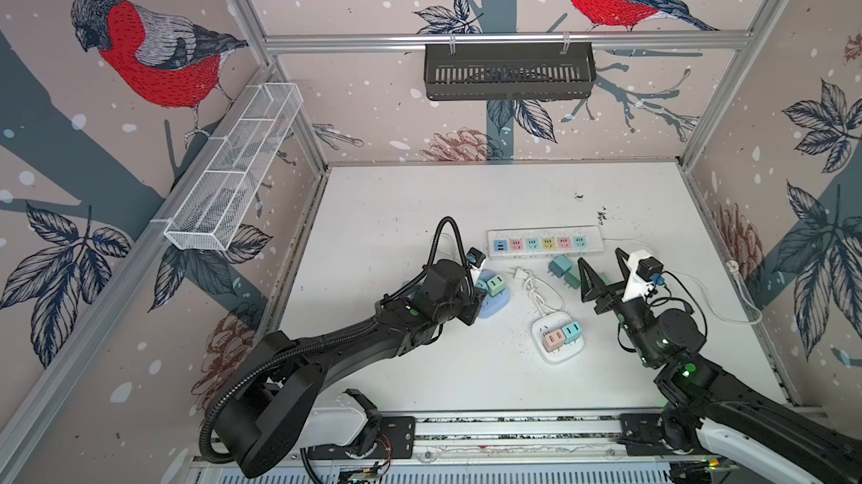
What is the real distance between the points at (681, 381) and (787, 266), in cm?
45.7
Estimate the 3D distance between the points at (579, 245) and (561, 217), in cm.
12.2
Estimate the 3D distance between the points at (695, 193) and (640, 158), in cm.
19.9
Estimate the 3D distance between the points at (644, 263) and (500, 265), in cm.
43.5
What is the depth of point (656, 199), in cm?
114.2
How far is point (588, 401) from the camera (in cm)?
79.5
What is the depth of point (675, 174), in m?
1.206
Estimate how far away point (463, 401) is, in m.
0.796
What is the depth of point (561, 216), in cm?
110.4
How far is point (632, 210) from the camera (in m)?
1.110
